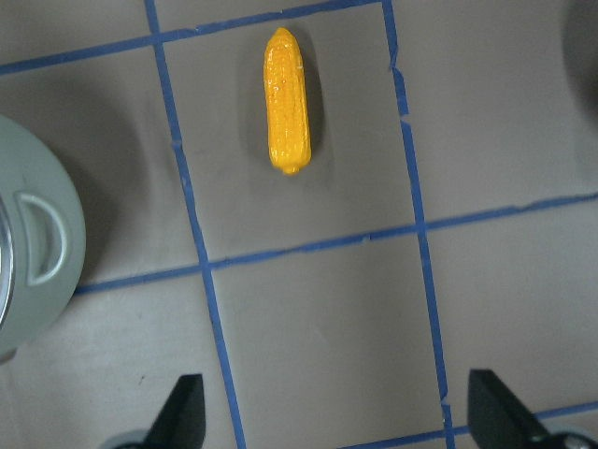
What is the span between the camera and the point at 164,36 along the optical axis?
43.3 centimetres

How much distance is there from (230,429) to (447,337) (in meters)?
0.26

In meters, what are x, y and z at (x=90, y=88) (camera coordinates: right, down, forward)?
(-0.218, -0.136, 0.439)

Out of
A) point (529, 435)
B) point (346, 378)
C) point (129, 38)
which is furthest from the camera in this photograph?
point (346, 378)

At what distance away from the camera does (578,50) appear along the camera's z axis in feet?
1.44

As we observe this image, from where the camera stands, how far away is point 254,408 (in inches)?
19.04

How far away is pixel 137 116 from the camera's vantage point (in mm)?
443

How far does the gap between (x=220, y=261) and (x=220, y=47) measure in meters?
0.22

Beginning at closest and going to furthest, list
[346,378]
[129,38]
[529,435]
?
[529,435] < [129,38] < [346,378]

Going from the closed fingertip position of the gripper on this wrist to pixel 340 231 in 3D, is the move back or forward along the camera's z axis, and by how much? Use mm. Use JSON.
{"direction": "forward", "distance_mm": 300}

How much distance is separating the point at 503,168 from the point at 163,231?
0.36m

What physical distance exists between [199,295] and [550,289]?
1.252 feet

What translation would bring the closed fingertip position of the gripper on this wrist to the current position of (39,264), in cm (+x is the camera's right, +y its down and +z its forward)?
(-22.6, -2.5, 19.1)

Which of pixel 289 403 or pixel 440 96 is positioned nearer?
pixel 440 96

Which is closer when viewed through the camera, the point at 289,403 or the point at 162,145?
the point at 162,145

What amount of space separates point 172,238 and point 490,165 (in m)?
0.34

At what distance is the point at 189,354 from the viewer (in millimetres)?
475

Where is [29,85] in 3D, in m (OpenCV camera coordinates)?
(-0.281, -0.139, 0.438)

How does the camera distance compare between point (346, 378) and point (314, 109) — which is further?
point (346, 378)

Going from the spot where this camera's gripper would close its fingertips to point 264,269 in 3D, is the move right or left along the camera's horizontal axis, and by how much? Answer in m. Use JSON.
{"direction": "left", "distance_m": 0.054}

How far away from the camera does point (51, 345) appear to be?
47.3cm

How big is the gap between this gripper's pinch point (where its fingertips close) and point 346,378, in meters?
0.34

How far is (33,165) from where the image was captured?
1.220 feet

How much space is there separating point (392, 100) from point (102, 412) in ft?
1.53

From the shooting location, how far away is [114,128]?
444 millimetres

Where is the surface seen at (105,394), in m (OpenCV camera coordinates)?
(-0.223, 0.192, 0.480)

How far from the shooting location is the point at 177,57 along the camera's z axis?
43.6cm
